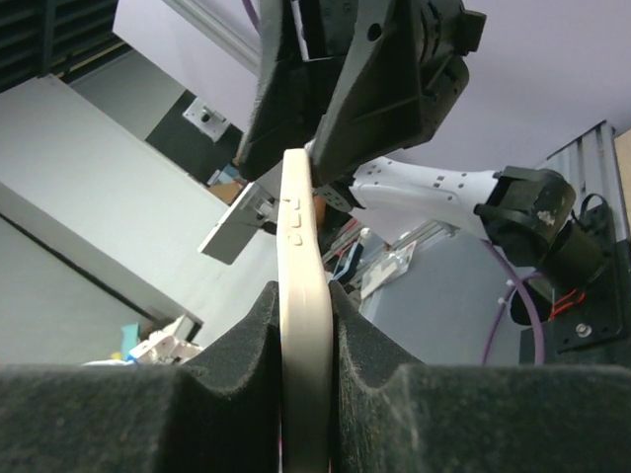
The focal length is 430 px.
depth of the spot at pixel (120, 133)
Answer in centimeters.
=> About 291.1cm
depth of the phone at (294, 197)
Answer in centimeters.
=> About 14.5cm
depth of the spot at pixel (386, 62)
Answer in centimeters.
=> About 22.3cm
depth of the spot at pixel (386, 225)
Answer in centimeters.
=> About 108.8cm
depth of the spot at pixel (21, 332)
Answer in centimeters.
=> About 238.7cm
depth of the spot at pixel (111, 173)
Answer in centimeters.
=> About 275.6cm
